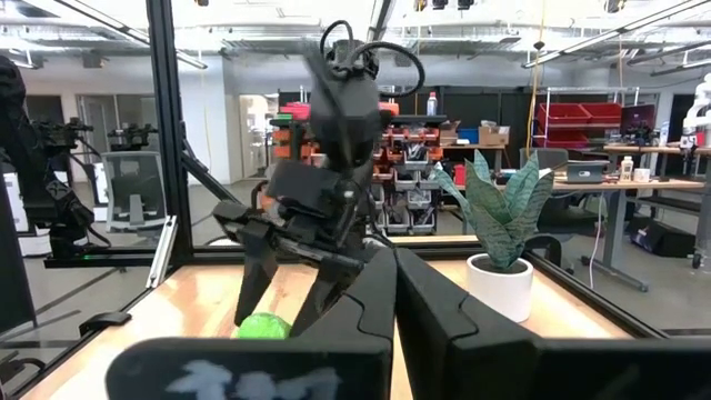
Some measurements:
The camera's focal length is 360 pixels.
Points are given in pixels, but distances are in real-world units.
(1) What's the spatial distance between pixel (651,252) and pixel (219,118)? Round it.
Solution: 5.0m
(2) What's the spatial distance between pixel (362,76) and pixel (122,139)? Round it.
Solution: 3.9m
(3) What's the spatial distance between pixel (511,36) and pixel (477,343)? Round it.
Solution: 5.2m
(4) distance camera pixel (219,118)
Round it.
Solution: 4.8m
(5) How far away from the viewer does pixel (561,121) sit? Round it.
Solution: 3.6m
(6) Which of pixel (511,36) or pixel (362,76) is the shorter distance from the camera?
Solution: pixel (362,76)
